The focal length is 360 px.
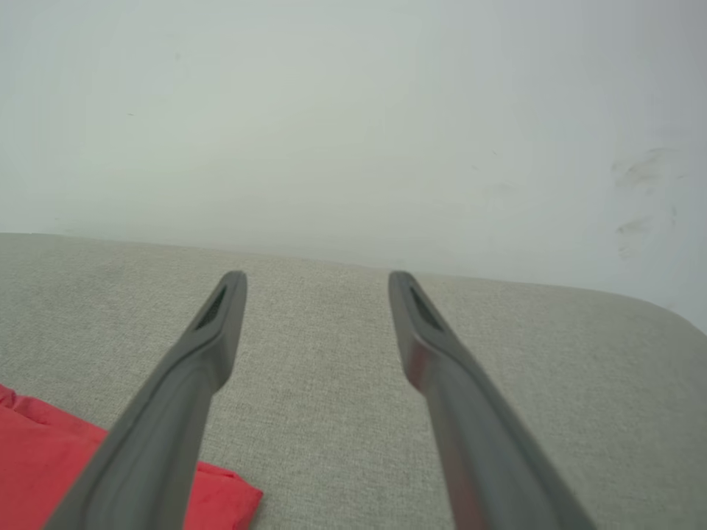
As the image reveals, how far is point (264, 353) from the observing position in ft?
1.037

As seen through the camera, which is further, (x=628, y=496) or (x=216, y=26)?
(x=216, y=26)

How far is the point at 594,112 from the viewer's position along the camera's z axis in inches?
21.20

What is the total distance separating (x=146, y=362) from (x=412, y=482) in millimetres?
231

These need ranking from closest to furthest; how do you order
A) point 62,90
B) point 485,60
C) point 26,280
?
point 26,280
point 485,60
point 62,90

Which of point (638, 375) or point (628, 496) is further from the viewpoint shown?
point (638, 375)

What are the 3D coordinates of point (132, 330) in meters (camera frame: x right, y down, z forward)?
(-0.213, 0.064, 0.328)

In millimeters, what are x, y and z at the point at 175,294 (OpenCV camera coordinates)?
(-198, 33, 384)

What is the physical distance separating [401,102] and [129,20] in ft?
1.508

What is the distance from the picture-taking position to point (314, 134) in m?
0.595

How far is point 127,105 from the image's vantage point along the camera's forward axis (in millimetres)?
605

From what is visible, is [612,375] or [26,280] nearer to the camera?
[612,375]

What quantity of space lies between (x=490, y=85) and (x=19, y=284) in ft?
2.222

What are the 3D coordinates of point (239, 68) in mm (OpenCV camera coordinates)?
(-182, -315, 558)

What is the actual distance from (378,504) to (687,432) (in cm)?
24.7

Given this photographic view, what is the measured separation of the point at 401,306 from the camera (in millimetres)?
98

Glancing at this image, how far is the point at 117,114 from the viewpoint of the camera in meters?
0.614

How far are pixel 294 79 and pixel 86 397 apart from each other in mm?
509

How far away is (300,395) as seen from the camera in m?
0.281

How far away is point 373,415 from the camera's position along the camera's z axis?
0.896 ft

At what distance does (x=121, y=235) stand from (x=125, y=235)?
1.2cm

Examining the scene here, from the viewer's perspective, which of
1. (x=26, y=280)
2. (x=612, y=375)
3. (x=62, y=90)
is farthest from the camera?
(x=62, y=90)

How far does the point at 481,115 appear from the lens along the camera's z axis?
21.95 inches
